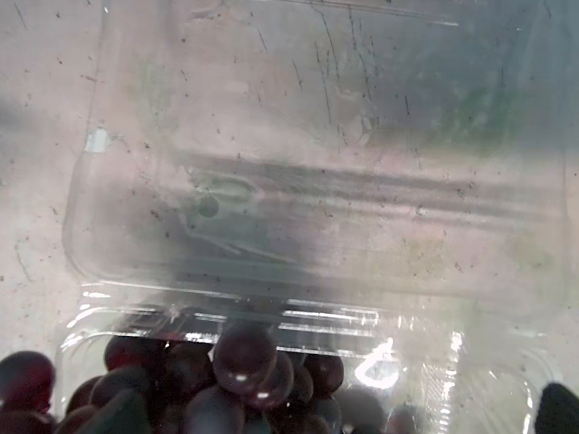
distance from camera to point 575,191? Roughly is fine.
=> about 17 centimetres
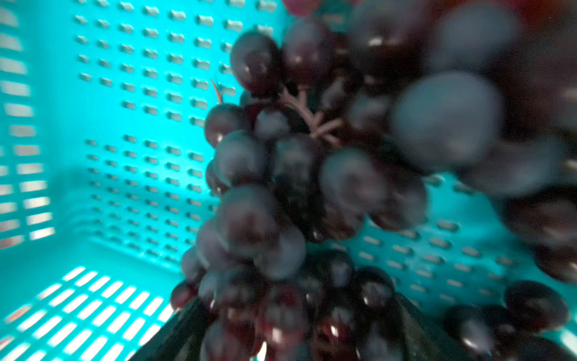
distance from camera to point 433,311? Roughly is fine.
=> about 11 centimetres
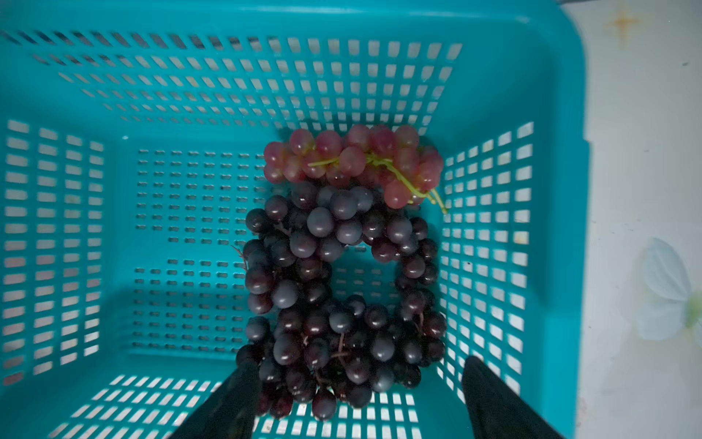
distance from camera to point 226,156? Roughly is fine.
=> about 22 centimetres
